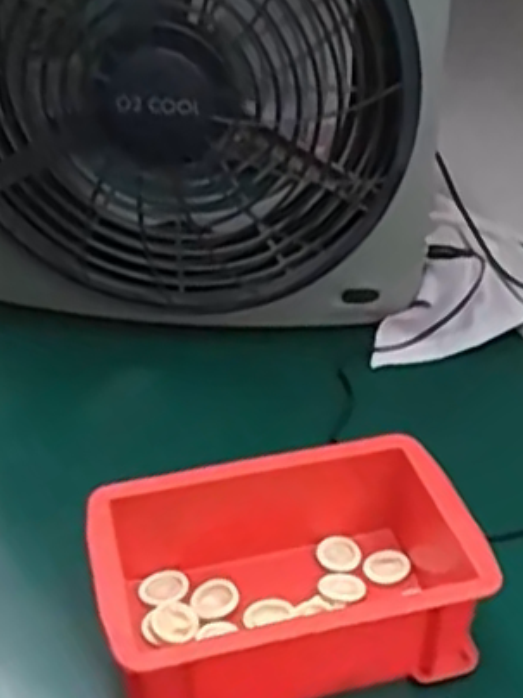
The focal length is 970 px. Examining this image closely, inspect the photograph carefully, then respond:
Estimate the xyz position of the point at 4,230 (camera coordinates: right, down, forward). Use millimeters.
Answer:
(-160, -74, 608)

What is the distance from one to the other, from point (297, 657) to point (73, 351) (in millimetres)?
356

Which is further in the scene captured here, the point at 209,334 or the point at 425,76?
the point at 209,334

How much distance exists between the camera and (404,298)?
0.597 metres

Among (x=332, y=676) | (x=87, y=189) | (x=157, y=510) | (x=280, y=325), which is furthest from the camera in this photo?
(x=280, y=325)

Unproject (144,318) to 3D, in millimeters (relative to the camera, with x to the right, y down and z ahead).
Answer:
(-76, -20, 631)

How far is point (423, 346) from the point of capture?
594 mm

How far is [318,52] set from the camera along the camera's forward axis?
51.3 centimetres

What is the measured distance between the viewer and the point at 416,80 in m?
0.506

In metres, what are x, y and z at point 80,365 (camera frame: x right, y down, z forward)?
(-0.125, 0.011, 0.672)

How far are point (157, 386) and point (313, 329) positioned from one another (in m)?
0.120

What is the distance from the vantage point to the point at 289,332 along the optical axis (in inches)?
24.63

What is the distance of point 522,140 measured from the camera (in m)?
0.662

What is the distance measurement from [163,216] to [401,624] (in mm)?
301

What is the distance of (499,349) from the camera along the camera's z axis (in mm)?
594

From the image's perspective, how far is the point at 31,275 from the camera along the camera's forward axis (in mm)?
636

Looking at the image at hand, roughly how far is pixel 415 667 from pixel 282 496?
94 mm

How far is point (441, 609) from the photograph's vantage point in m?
0.363

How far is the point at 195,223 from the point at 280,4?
14.2cm

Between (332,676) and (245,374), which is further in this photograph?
(245,374)

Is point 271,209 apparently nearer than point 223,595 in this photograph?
No

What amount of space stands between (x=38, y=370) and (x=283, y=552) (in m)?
0.303

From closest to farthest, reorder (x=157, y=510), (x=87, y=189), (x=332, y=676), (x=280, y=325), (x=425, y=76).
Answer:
(x=332, y=676) < (x=157, y=510) < (x=425, y=76) < (x=87, y=189) < (x=280, y=325)
